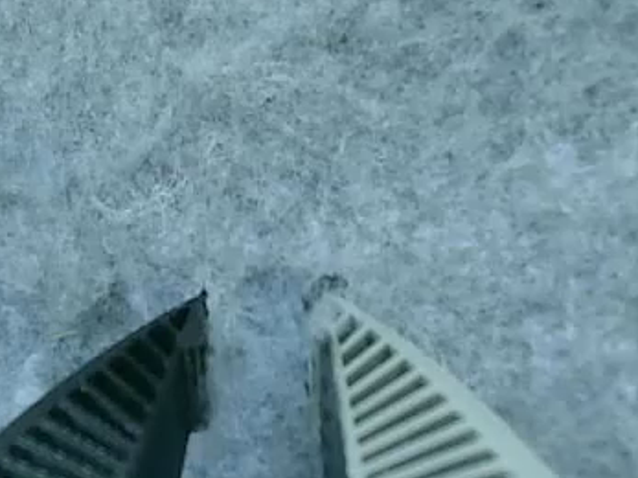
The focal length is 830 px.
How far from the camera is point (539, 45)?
0.117 meters

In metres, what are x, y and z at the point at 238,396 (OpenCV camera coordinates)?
(-0.013, 0.025, 0.134)

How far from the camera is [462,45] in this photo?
12.0cm

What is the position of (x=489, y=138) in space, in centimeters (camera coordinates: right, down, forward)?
(2.4, -1.4, 12.0)

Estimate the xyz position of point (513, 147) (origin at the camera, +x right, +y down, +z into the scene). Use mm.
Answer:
(27, -13, 119)

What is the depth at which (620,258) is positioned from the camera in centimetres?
11.5

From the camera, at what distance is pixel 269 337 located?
0.432 ft

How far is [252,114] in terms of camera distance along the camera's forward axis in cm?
13.1

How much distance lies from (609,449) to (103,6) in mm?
103

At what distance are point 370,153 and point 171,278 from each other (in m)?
0.039

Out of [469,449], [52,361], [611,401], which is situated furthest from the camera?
[52,361]

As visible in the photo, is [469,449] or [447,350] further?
[447,350]

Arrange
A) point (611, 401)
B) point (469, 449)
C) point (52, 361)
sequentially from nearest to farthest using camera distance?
point (469, 449)
point (611, 401)
point (52, 361)

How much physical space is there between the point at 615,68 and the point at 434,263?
0.036 metres

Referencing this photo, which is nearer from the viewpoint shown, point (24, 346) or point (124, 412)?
point (124, 412)

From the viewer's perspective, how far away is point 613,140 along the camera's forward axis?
11.5 centimetres

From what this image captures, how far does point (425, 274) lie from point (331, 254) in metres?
0.014

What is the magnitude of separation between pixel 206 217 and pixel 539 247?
0.051 m

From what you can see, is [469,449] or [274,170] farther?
[274,170]

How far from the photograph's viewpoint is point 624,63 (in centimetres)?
11.4

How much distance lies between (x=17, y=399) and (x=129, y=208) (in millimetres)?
42

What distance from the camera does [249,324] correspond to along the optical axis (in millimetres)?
133

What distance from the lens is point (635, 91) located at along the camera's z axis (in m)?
0.114
